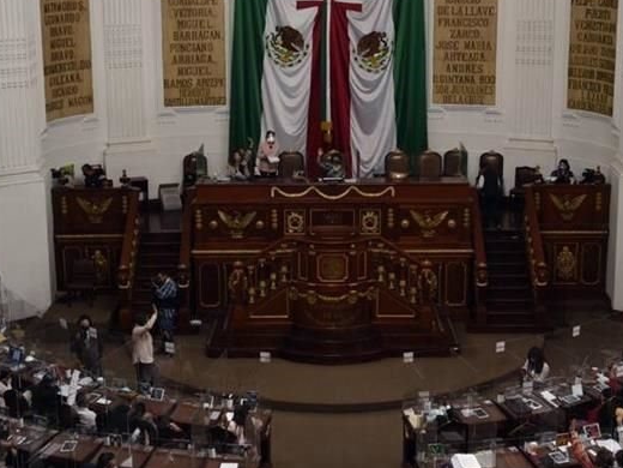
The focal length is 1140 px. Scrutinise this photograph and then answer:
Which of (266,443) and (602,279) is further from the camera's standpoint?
(602,279)

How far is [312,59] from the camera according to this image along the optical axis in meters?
23.0

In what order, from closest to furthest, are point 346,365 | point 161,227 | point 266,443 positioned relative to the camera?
point 266,443 → point 346,365 → point 161,227

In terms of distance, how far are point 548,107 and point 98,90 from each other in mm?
8915

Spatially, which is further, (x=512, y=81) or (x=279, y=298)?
(x=512, y=81)

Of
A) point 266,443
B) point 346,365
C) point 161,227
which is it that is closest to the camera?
point 266,443

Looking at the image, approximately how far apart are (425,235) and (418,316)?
1.75m

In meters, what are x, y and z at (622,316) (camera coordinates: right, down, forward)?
(5.49, 1.45, 20.08)

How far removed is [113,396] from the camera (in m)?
15.3

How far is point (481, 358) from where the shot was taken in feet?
61.1

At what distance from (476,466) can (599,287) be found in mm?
8726

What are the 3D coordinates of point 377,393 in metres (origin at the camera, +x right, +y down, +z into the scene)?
(1.00, 2.39, 17.27)

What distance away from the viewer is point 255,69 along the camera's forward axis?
22868 millimetres

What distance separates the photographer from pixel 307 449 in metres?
15.8

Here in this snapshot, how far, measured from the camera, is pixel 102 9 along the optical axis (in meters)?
22.1

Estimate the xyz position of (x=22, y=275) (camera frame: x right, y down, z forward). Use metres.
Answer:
(-5.13, 0.73, 20.32)

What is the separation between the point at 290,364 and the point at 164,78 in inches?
293

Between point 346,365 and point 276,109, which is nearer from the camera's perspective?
point 346,365

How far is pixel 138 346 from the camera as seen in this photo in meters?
16.6

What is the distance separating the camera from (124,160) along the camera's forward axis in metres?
22.8

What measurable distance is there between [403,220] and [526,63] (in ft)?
15.7

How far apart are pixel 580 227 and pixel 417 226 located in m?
3.14

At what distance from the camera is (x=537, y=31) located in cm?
2223
